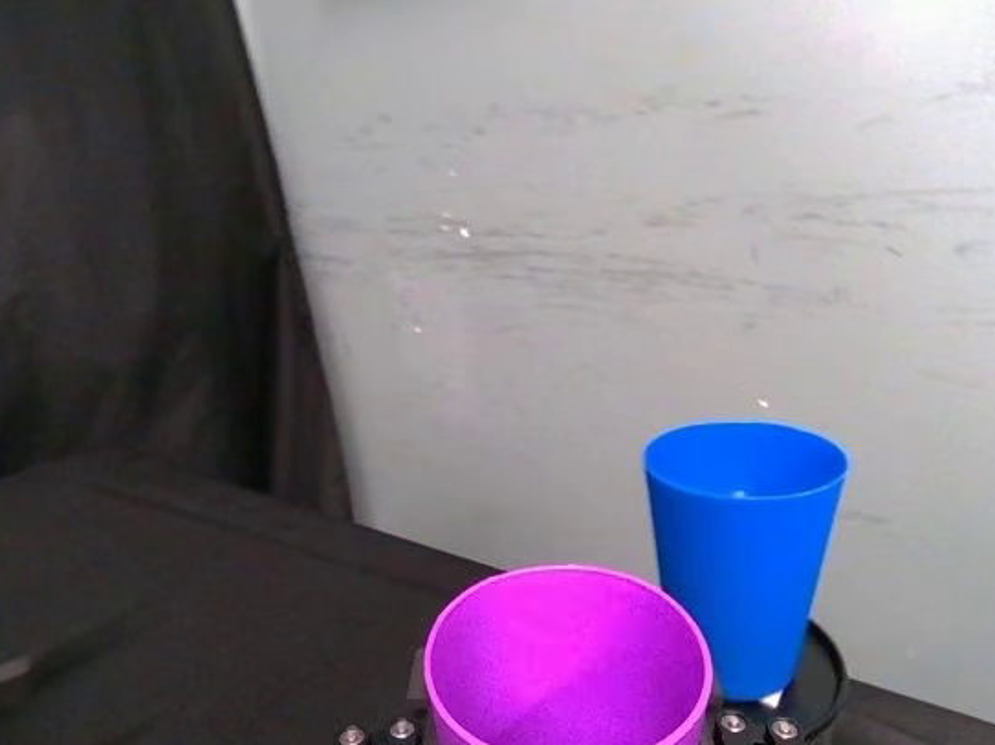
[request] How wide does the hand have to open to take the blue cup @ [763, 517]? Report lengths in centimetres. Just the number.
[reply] 5.0
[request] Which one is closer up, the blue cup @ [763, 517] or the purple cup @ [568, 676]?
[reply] purple cup
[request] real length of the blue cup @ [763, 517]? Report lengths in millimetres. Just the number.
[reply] 96
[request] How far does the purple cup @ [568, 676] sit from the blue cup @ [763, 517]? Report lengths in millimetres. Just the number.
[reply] 80
